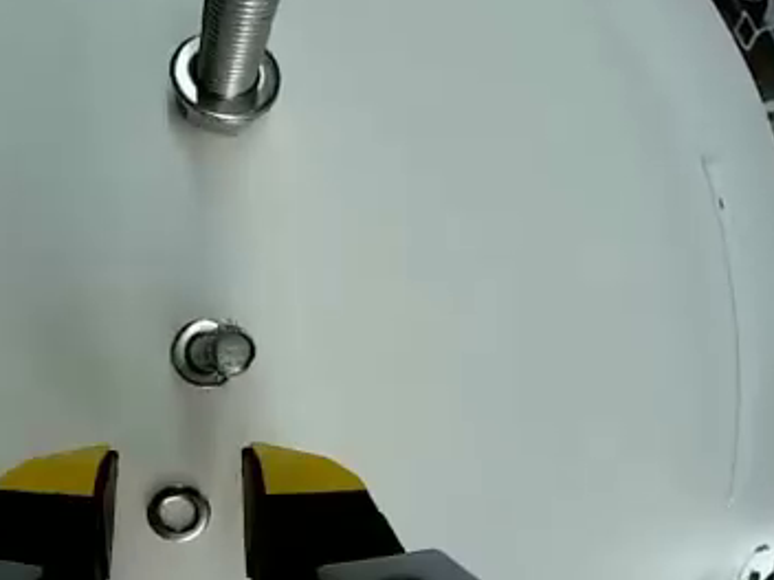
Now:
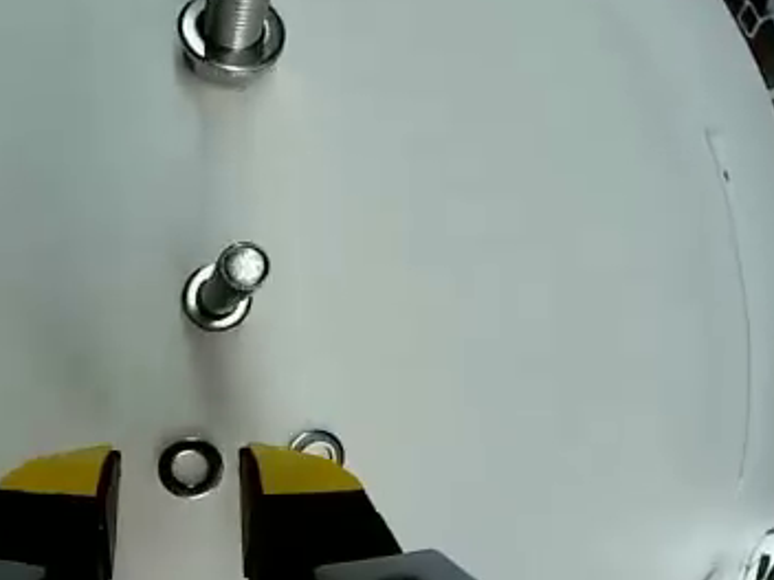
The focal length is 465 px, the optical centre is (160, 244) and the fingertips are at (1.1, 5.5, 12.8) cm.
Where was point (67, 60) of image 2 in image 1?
[58, 97]
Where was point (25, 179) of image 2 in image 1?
[16, 215]
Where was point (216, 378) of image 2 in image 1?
[204, 427]
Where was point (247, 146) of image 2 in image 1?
[241, 191]
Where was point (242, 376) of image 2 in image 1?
[234, 415]
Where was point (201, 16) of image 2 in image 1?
[194, 59]
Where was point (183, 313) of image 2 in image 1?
[172, 365]
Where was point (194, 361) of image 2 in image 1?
[182, 410]
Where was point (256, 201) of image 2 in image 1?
[251, 246]
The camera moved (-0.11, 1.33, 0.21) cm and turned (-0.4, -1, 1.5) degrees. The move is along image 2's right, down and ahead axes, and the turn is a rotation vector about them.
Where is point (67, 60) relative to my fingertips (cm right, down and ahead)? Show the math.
Same point in image 1: (58, 97)
Lens distortion: too large to triangulate
Depth by eye: about 16.3 cm
Right of the camera: about -3.5 cm
Down from the camera: about -7.0 cm
From the fingertips = (right, down, depth) - fingertips = (-3.5, -7.0, 16.3) - (1.1, 5.5, 12.8) = (-4.6, -12.5, 3.5) cm
Between the fingers? no
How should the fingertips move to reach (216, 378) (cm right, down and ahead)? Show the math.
Same point in image 1: (204, 427)
Lens distortion: too large to triangulate
Depth by eye: about 13.7 cm
Right of the camera: about 1.7 cm
Down from the camera: about 4.1 cm
From the fingertips = (right, down, depth) - fingertips = (1.7, 4.1, 13.7) - (1.1, 5.5, 12.8) = (0.6, -1.4, 0.9) cm
Between the fingers? maybe
